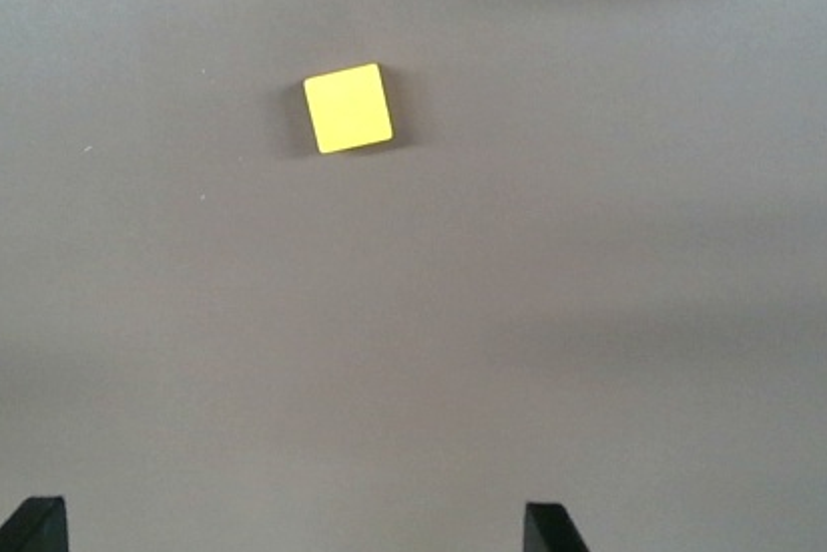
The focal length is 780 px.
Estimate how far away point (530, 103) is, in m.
0.55
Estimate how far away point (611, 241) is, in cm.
56.9
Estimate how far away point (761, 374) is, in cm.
59.1
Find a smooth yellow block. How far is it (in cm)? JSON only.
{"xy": [346, 97], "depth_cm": 50.0}
